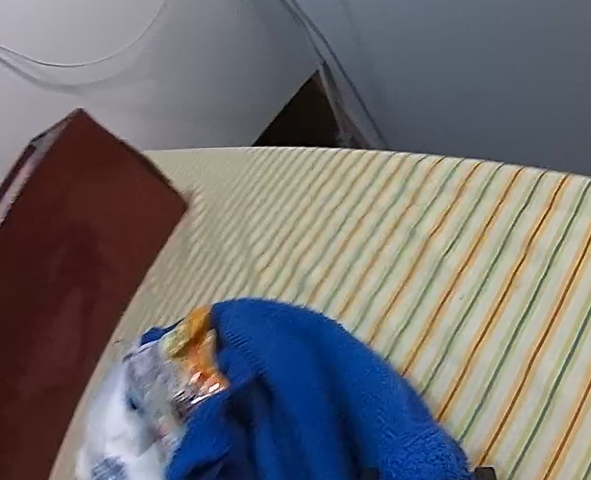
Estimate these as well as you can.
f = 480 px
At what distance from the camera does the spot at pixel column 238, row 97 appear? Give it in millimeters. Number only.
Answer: 579
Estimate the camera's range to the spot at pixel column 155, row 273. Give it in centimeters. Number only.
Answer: 30.0
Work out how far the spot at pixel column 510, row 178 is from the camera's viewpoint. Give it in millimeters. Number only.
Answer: 172
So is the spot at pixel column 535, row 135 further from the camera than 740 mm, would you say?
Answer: no
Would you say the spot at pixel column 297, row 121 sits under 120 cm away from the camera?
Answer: yes
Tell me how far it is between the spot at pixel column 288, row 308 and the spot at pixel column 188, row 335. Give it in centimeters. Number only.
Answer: 4.4
